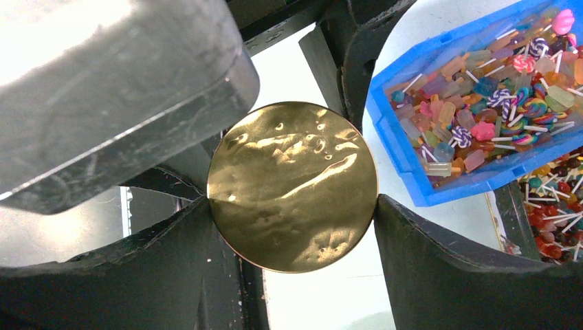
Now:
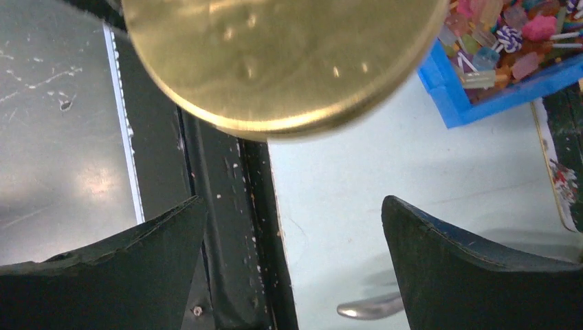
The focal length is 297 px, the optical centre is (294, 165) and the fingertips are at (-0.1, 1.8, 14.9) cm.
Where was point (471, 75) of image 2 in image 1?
[433, 164]
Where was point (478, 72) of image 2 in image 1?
[438, 163]
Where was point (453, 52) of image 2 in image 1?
[418, 145]
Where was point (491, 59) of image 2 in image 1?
[448, 152]
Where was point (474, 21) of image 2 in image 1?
[434, 120]
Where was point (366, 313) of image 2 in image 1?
out of view
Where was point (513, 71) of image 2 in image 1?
[466, 164]
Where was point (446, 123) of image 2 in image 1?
[414, 202]
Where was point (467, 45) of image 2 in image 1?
[429, 139]
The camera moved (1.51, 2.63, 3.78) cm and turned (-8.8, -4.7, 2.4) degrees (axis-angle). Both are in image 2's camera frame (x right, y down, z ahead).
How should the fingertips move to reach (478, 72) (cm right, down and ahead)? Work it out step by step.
Same point in image 1: (438, 163)
Lens distortion: small
With the camera's turn undone = (438, 163) rotated by (8.8, 4.7, -2.4) degrees = (471, 109)
Parallax in y = 109 - 72 = 37 px
Pixels from centre = 109 - 165 = -56 px
Depth = (focal length * move down - pixels from centre * move ahead) / parallax = (297 * 2.63 - (-56) * 3.78) / 37 = (781.11 - (-211.68)) / 37 = 992.79 / 37 = 26.8 cm
Right of the camera ~ 16.9 cm
Down from the camera ~ -8.5 cm
From the fingertips = (right, down, depth) - fingertips = (16.9, -8.5, 26.8) - (-0.1, 1.8, 14.9) = (17.0, -10.3, 11.9) cm
Is that point where the fingertips would close? no
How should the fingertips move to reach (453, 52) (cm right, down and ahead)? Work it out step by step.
Same point in image 1: (418, 145)
Lens distortion: small
With the camera's turn undone = (418, 145) rotated by (8.8, 4.7, -2.4) degrees = (449, 90)
Parallax in y = 90 - 52 = 38 px
Pixels from centre = 90 - 165 = -75 px
Depth = (focal length * move down - pixels from centre * move ahead) / parallax = (297 * 2.63 - (-75) * 3.78) / 38 = (781.11 - (-283.5)) / 38 = 1064.61 / 38 = 28.0 cm
Right of the camera ~ 15.2 cm
Down from the camera ~ -10.7 cm
From the fingertips = (right, down, depth) - fingertips = (15.2, -10.7, 28.0) - (-0.1, 1.8, 14.9) = (15.3, -12.5, 13.1) cm
Is that point where the fingertips would close? no
